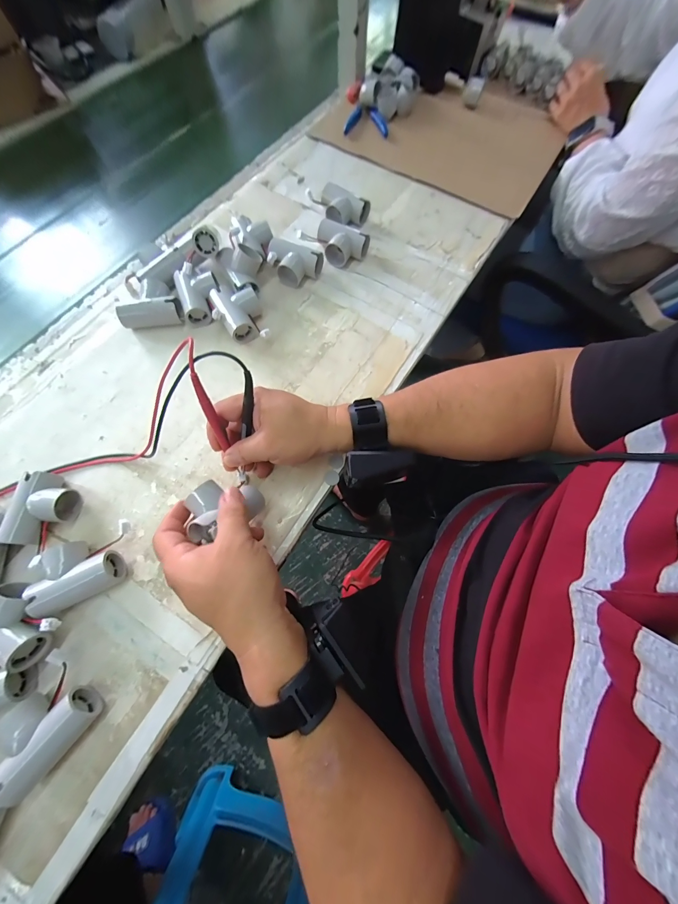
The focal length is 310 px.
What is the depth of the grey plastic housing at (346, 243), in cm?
45.9
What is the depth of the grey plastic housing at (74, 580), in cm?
30.6
